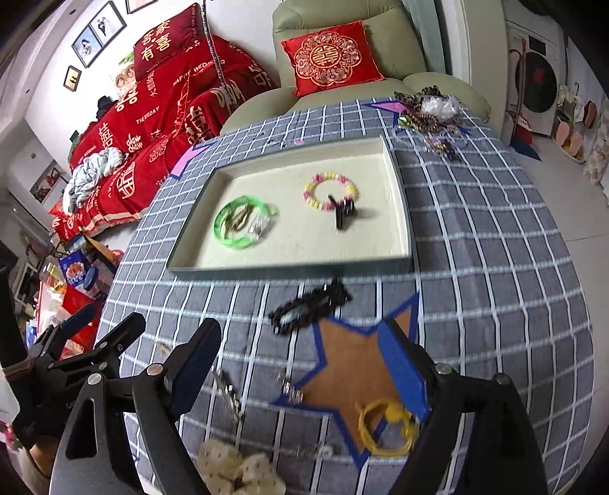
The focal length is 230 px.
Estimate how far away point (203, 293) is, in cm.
27.9
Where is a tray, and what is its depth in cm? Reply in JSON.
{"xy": [303, 245], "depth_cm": 26.6}
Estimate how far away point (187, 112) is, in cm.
82.9
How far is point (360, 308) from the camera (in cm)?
21.0
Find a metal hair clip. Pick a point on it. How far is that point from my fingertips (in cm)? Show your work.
Where the fingertips would meet: at (300, 325), depth ≈ 12.9 cm
Metal hair clip: at (316, 305), depth ≈ 22.2 cm
Ahead = object depth - fingertip depth = 22.2 - 12.9 = 9.3 cm
Right of the fingertips ≈ 1.6 cm
Down from the fingertips ≈ 0.6 cm
Straight-line distance = sqrt(ahead^2 + right^2 + down^2) = sqrt(9.3^2 + 1.6^2 + 0.6^2) = 9.5 cm
